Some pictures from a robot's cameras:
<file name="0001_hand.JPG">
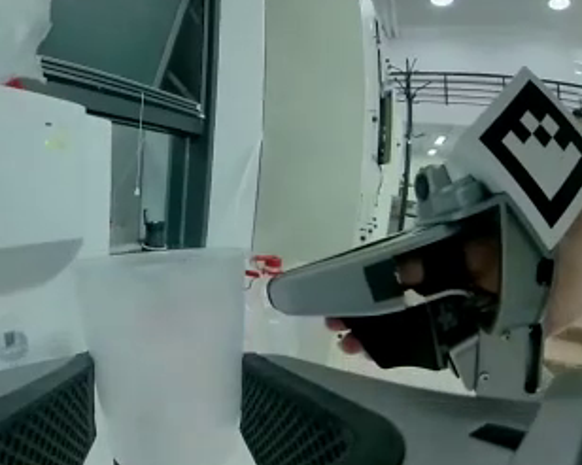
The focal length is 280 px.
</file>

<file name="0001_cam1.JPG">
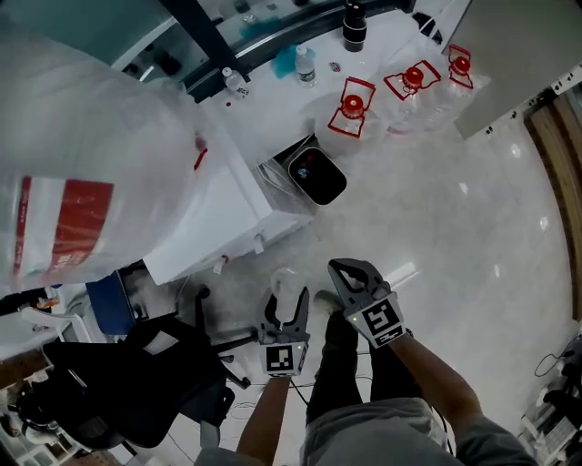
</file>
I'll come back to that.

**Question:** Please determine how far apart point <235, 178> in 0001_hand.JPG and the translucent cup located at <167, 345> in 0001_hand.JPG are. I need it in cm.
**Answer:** roughly 125.1 centimetres

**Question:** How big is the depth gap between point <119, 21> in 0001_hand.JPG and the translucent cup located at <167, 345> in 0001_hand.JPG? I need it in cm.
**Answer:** roughly 82.3 centimetres

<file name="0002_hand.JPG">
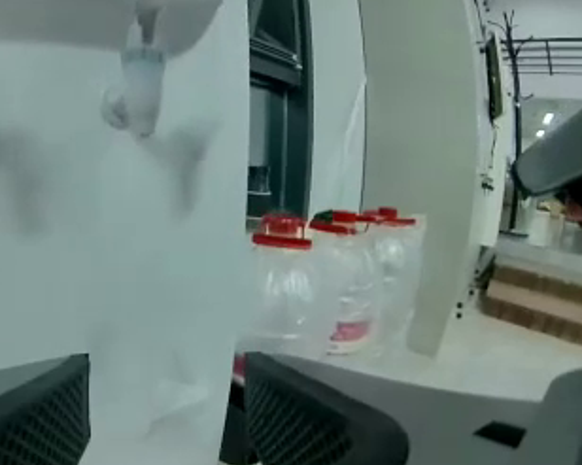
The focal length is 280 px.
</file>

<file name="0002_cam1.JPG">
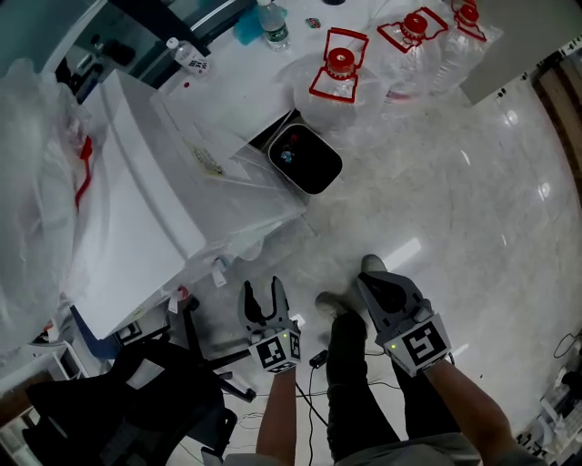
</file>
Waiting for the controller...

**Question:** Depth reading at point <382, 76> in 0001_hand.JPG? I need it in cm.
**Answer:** roughly 158.5 centimetres

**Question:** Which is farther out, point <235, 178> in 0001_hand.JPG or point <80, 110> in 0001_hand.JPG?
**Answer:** point <235, 178> in 0001_hand.JPG

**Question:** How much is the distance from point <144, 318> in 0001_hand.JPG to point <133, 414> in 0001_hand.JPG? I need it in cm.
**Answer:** roughly 3.7 centimetres

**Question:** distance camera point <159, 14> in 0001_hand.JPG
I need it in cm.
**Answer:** roughly 106.8 centimetres

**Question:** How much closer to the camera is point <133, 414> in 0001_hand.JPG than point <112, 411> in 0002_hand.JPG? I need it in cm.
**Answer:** 10.6 centimetres

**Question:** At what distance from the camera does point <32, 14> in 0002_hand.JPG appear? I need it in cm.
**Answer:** roughly 8.5 centimetres

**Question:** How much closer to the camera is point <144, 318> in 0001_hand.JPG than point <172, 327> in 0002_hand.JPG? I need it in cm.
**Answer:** 14.2 centimetres

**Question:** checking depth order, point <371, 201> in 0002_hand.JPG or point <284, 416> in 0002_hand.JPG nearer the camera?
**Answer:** point <284, 416> in 0002_hand.JPG

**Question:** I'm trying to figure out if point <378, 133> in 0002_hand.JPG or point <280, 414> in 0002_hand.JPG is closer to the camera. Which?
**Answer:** point <280, 414> in 0002_hand.JPG

